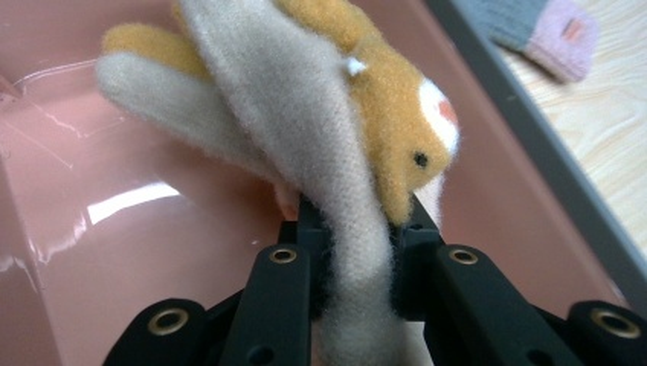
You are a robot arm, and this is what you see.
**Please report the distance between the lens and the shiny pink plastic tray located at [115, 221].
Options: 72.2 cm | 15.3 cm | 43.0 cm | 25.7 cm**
15.3 cm

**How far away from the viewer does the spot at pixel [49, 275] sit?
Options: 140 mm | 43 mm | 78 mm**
140 mm

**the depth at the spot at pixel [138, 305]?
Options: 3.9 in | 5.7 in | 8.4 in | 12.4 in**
5.7 in

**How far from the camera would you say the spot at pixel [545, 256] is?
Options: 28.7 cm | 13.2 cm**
13.2 cm

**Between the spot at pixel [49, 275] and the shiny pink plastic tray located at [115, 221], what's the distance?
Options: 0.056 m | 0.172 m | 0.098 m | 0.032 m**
0.032 m

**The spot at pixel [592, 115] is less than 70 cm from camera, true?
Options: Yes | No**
Yes

